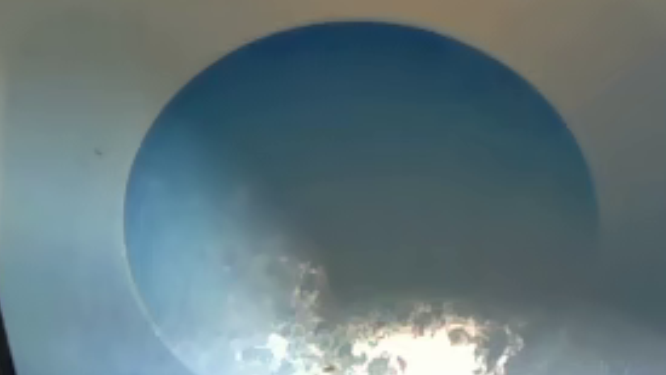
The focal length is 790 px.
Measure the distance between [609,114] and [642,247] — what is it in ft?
0.047

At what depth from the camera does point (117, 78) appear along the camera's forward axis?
0.068 m

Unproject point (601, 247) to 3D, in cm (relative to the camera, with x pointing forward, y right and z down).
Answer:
(7.3, 2.5, 0.6)

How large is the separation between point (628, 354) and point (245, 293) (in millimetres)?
39

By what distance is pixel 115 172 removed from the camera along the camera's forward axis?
72mm

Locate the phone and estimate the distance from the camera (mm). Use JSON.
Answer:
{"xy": [354, 102], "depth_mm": 68}

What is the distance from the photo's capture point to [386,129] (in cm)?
6.8

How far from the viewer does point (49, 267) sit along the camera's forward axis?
3.07 inches

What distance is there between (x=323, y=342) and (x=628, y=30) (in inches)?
1.60

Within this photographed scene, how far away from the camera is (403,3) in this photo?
6.4 cm

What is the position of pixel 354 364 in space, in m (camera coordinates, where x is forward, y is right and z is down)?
(0.079, 0.002, 0.018)

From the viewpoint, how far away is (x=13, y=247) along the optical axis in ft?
0.255

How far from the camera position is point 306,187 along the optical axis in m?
0.071

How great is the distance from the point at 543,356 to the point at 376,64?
0.035 metres

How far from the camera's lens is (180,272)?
76 millimetres
